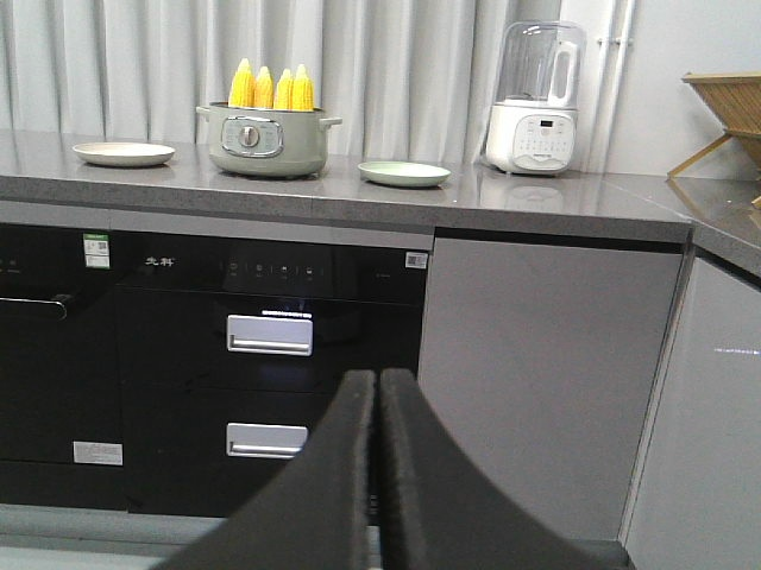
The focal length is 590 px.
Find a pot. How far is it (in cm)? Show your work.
Pixel: (252, 141)
Opposite edges: (208, 136), (326, 145)
Size in pixels = √((326 - 208)² + (145 - 136)²) = 118 px
Physical size ≈ 24.5 cm
Depth = focal length · physical size / size in pixels = 590 · 24.5 / 118 = 122.5 cm
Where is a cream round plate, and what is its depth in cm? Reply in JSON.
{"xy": [96, 149], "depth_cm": 127.9}
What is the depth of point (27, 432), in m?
1.207
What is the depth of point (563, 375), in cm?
115.4
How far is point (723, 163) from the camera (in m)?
1.605
